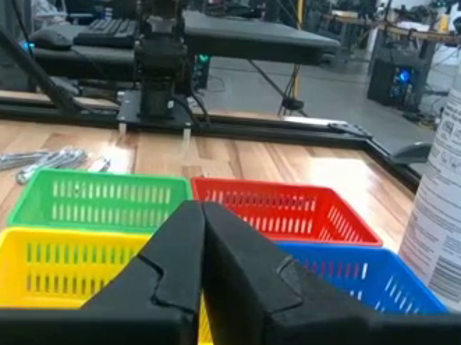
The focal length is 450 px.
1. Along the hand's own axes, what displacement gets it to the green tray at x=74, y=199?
10.2 centimeters to the left, 15.8 centimeters down and 30.6 centimeters forward
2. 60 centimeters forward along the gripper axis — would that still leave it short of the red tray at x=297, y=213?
no
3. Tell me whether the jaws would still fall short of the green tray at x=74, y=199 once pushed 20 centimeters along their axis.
yes
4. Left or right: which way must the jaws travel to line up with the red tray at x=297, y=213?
right
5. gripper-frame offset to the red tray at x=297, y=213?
12.7 centimeters to the right, 18.0 centimeters down and 31.8 centimeters forward
